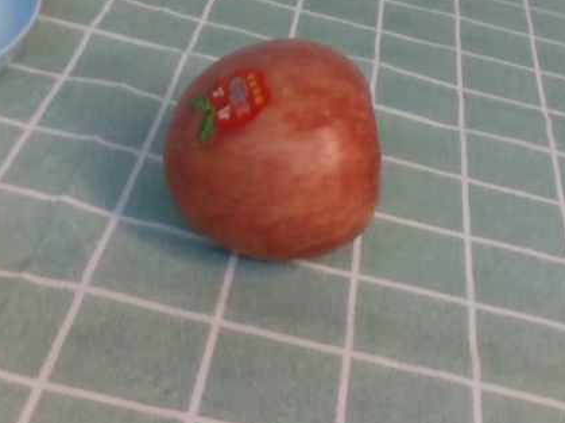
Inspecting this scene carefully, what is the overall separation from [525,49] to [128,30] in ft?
0.81

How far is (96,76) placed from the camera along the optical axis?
1.308 feet

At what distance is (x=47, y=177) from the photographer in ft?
1.14

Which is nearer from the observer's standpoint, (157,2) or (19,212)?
(19,212)

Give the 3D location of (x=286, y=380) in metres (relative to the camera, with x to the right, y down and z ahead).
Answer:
(0.002, 0.064, 0.308)

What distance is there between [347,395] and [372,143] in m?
0.10

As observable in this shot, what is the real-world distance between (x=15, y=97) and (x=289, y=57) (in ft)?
0.47

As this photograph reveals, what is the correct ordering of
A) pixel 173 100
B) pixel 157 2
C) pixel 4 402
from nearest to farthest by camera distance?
1. pixel 4 402
2. pixel 173 100
3. pixel 157 2

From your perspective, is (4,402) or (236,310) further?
(236,310)

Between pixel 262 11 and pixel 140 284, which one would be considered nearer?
pixel 140 284

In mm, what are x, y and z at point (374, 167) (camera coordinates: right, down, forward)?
(35, -17, 310)

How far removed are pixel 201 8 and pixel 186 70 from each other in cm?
6.0

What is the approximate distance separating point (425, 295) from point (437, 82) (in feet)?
0.53

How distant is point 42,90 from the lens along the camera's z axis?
383mm

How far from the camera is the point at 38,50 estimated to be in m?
0.40

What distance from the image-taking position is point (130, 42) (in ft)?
1.38

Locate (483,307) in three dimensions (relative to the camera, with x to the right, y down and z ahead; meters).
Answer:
(0.087, 0.042, 0.351)

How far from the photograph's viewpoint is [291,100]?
0.29 metres

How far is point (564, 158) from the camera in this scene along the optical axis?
17.21 inches

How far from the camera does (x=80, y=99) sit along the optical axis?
385mm

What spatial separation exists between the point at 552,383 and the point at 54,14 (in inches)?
11.83

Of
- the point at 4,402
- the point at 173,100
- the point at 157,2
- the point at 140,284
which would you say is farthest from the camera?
the point at 157,2

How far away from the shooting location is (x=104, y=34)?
0.42 meters
